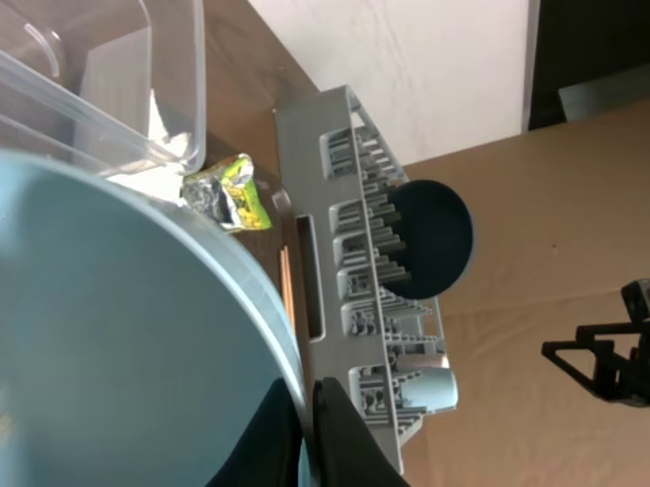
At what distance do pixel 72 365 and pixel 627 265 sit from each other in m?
1.095

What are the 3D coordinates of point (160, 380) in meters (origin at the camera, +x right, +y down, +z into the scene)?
(-0.048, 0.040, 0.126)

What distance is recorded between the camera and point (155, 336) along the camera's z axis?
12.2 cm

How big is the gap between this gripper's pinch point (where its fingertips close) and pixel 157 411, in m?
0.057

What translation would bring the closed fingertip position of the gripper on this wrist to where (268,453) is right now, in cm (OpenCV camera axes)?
(-0.3, -0.4, -3.3)

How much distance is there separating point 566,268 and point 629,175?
238 millimetres

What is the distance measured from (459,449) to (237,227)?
0.893m

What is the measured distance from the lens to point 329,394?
0.268 feet

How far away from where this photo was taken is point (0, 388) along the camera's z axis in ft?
0.387

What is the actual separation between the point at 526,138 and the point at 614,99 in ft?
0.628

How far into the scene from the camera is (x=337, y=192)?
530 millimetres

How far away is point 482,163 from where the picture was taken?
110.2 centimetres

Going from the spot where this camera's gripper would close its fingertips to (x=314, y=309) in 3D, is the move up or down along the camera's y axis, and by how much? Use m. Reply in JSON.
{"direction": "down", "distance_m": 0.042}

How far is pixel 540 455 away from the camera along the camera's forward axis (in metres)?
0.972

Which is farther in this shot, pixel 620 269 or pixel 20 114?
pixel 620 269

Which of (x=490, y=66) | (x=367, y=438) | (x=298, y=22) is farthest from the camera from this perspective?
(x=490, y=66)

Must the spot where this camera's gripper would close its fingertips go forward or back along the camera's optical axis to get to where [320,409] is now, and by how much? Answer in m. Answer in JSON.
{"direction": "back", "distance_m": 0.018}

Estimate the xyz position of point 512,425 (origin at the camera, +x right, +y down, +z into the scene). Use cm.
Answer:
(42.0, 41.0, 100.2)

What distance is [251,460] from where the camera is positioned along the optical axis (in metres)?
0.060

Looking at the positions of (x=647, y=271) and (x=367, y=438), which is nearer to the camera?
(x=367, y=438)

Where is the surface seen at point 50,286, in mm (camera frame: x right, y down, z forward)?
(-74, 12, 115)

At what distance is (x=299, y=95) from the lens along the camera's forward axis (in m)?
0.693

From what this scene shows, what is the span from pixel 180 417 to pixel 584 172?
110.2 centimetres

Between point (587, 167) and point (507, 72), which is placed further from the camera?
point (587, 167)

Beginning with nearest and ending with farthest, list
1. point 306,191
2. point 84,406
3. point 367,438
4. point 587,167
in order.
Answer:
1. point 367,438
2. point 84,406
3. point 306,191
4. point 587,167

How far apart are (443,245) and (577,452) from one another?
60.5 cm

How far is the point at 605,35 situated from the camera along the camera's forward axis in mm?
837
